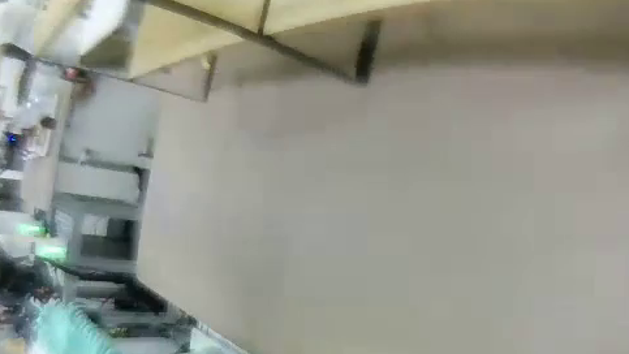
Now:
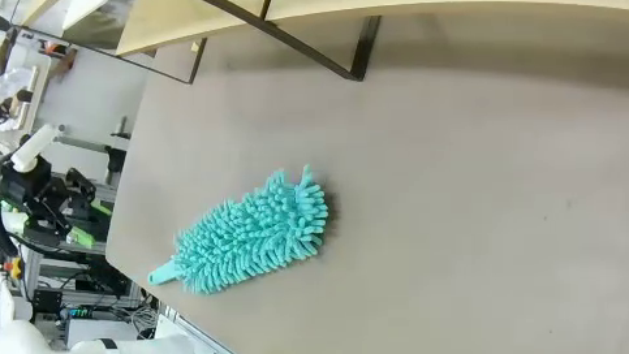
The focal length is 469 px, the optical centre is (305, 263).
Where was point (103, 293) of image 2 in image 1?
[141, 310]
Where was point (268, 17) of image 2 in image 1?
[266, 32]
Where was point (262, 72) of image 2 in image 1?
[271, 84]
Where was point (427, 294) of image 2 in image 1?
[444, 293]
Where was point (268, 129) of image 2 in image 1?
[282, 140]
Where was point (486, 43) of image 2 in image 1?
[484, 36]
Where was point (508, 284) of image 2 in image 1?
[522, 277]
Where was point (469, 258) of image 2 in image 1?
[482, 253]
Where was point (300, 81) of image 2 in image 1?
[308, 90]
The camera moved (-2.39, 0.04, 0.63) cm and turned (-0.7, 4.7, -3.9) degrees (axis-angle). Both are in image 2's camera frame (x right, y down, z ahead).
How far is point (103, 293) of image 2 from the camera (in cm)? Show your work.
In image 1: (141, 310)
Lens distortion: too large to triangulate
Estimated depth ≈ 233.8 cm
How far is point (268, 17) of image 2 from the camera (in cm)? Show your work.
In image 1: (266, 32)
Lens distortion: too large to triangulate
Estimated depth ≈ 43.1 cm
